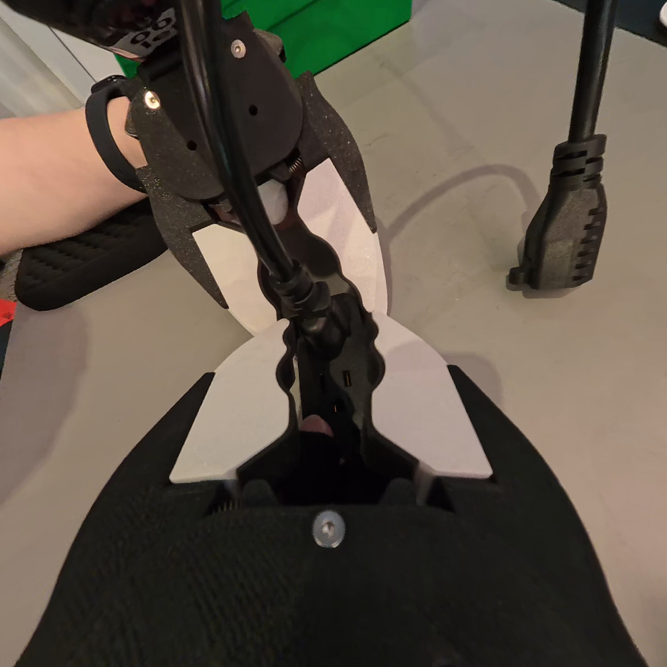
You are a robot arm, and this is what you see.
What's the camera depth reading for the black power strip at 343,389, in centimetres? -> About 14.0 centimeters
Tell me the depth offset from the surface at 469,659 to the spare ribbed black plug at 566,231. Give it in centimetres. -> About 9.0 centimeters
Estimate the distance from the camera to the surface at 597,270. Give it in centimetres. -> About 15.2 centimeters
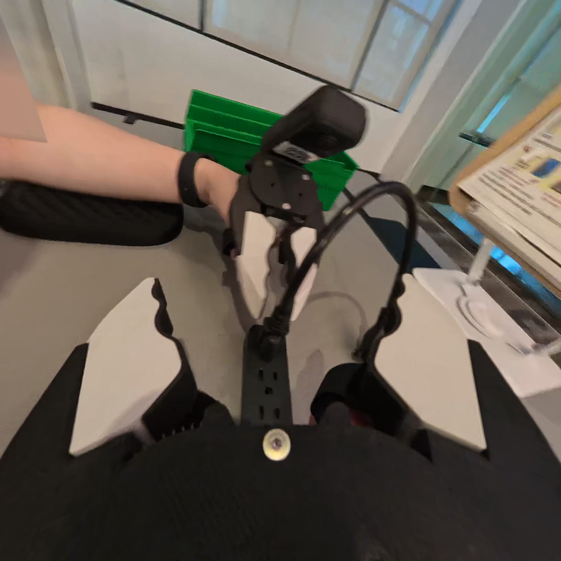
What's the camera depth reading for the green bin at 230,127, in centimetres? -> About 50.2 centimeters
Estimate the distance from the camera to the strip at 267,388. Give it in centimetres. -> About 20.1 centimeters
